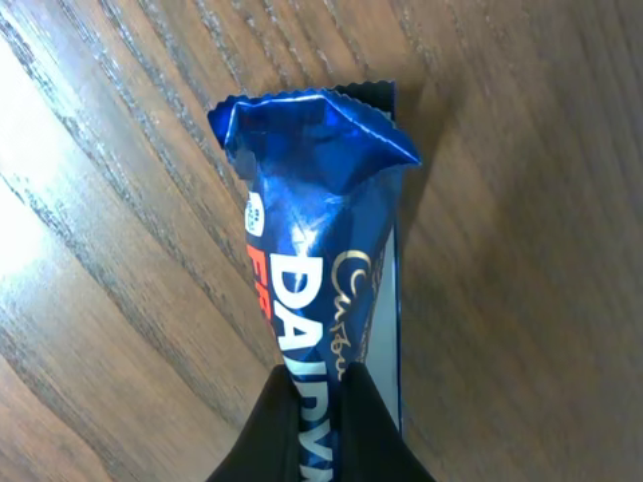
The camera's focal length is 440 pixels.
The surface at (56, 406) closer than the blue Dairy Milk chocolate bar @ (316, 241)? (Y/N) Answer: N
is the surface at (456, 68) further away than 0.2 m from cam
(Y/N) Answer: N
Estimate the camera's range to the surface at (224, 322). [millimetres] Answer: 103 mm
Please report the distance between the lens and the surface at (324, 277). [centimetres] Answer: 7.1 cm
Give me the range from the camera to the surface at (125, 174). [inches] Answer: 3.5 in
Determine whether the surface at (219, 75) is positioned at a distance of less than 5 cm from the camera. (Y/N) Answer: N
